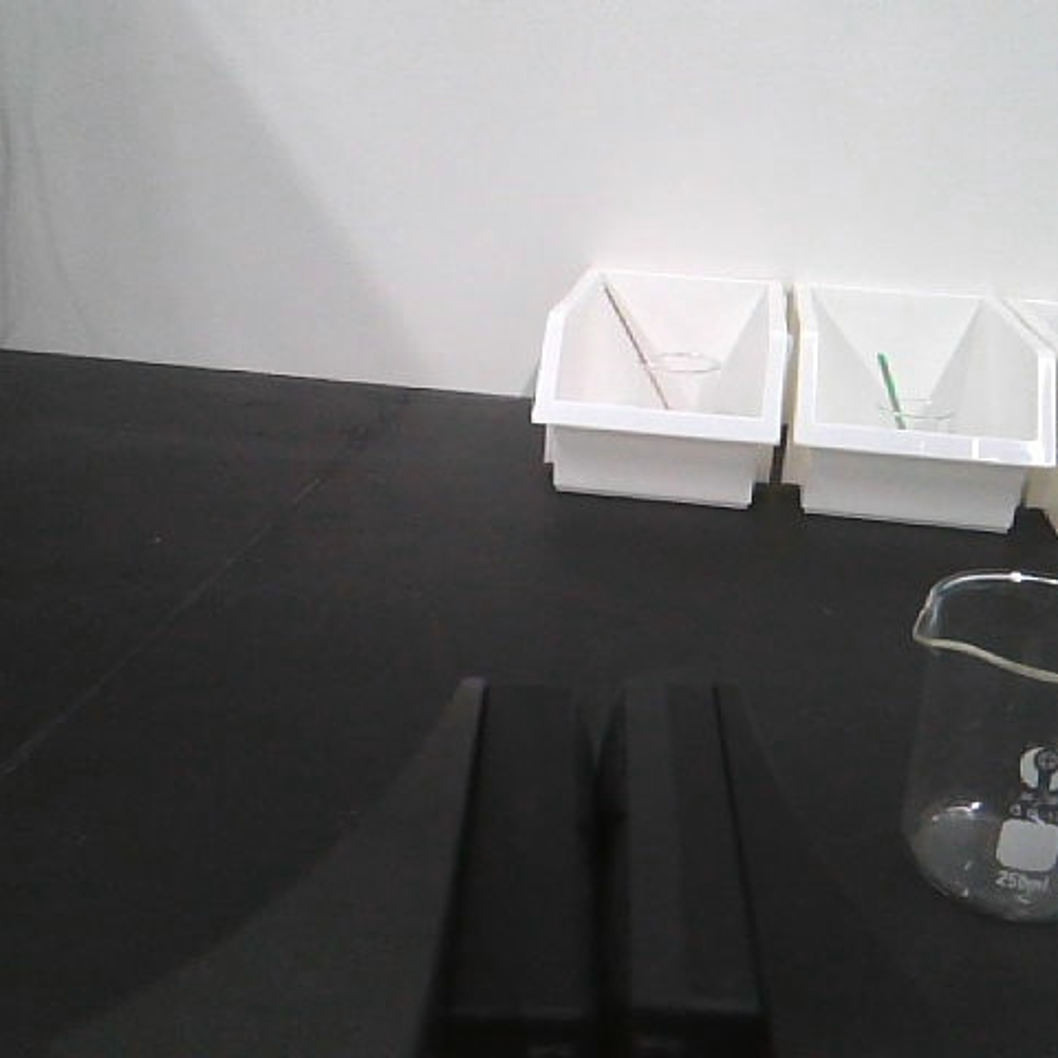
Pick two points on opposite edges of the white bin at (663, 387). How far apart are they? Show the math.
Physical size ≈ 15.0 cm
Opposite edges: (539, 378), (781, 396)
Apparent size = √((781 − 539)² + (396 − 378)²) = 243 px
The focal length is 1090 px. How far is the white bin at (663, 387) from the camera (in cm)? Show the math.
Depth = focal length × physical size ÷ apparent size = 1090 × 15.0 ÷ 243 = 67.3 cm
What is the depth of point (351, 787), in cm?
41.8
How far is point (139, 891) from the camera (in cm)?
36.4
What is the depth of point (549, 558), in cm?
61.9
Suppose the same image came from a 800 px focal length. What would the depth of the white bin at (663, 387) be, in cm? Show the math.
Depth = focal length × physical size ÷ apparent size = 800 × 15.0 ÷ 243 = 49.4 cm
